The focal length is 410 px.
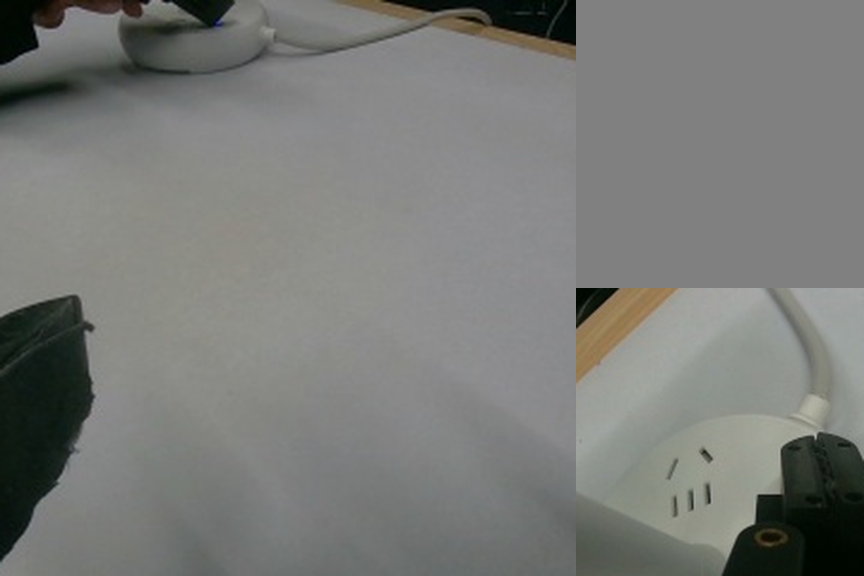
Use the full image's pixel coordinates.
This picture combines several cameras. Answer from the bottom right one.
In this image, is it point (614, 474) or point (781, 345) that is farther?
point (614, 474)

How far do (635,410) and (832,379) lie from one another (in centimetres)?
10.7

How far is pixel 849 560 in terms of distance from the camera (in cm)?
7.5

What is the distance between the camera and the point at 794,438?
0.12 m

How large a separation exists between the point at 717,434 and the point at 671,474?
0.02 meters

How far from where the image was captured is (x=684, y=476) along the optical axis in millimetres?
139

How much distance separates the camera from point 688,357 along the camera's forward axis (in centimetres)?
21.9

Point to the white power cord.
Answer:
(802, 336)

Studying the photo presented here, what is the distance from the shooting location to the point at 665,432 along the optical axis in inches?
7.92

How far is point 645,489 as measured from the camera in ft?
0.48

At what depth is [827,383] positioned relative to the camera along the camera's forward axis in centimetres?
16.1

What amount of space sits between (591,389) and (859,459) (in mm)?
197

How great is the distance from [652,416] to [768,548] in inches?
6.03

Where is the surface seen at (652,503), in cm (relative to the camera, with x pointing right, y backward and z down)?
(-2.2, -14.1, 2.4)

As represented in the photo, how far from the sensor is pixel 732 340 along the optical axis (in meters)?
0.21

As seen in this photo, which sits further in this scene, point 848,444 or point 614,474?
point 614,474

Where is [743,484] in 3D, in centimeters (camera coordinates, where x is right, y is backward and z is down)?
(0.7, -12.4, 1.6)
